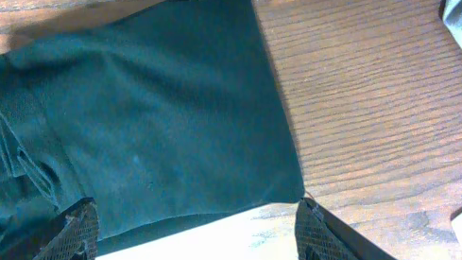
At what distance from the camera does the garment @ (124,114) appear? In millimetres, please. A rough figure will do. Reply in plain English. The garment @ (124,114) sits 220 mm from the camera.
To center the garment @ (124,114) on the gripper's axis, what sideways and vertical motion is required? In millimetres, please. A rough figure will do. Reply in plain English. The alignment correction needed for the garment @ (124,114) in the end effector's frame is 52 mm to the left and 23 mm down.
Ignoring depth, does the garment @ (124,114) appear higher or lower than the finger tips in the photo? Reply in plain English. In the photo, the garment @ (124,114) appears higher than the finger tips.
